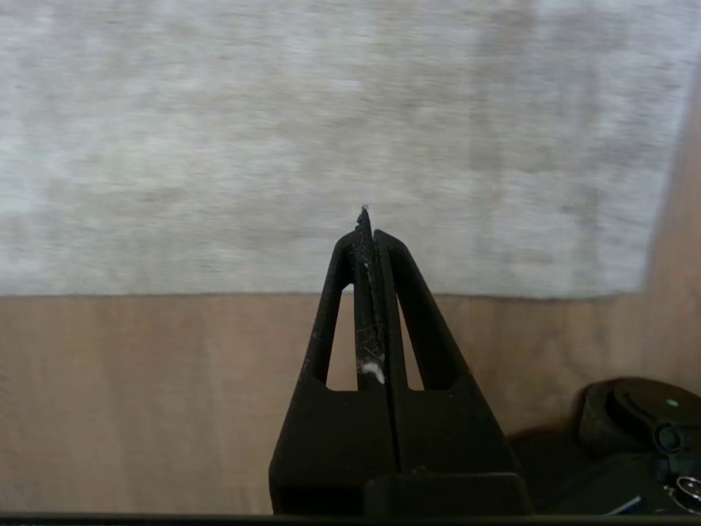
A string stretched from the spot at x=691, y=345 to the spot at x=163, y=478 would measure 0.669 m.
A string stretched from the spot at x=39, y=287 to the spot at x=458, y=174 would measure 0.475 m.
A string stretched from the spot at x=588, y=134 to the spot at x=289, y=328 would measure 0.364 m.
